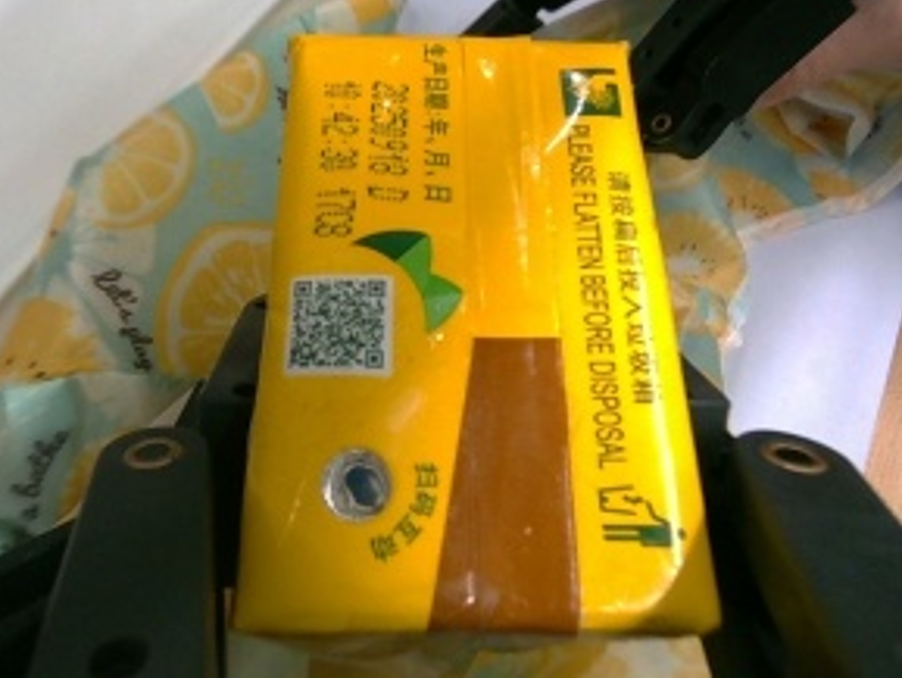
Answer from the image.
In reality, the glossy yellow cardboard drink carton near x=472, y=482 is 4.6 centimeters wide.
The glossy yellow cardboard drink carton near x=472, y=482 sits 6.9 centimeters from the camera.
